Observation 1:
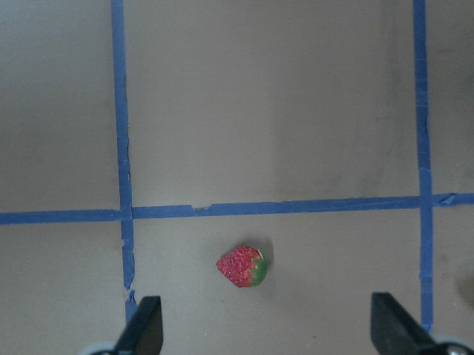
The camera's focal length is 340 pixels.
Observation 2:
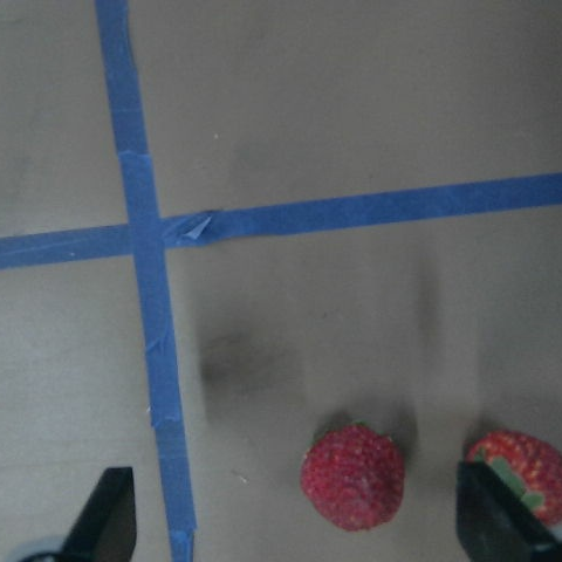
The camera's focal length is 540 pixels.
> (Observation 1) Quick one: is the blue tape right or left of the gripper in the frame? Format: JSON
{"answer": "right"}
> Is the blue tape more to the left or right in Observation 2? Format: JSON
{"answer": "left"}
